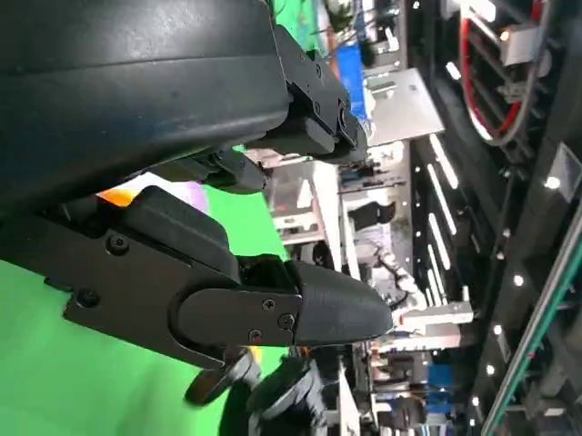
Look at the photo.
does the spot at pixel <547, 60> sit further than 6 meters away from the lens
(Y/N) -> N
depth of the spot at pixel <446, 266> relative to the spot at pixel <266, 165>, how much more
Use m. -> 4.27 meters farther.
Depth-wise, the spot at pixel <427, 276> or the spot at pixel <320, 45>: which comes first? -> The closer one is the spot at pixel <320, 45>.
Roughly how far is the spot at pixel <396, 380> from the spot at pixel <446, 266> in the actual scene (m)? -> roughly 2.82 meters
The spot at pixel <320, 45> is how far from the spot at pixel <266, 165> (m)? -> Straight line: 0.52 meters.
Let me know whether the spot at pixel <372, 411> is farther from the camera than 1.5 meters. (Y/N) -> Y
What's the z-distance of the spot at pixel <396, 380> from the camera (m)? -> Roughly 3.19 meters.
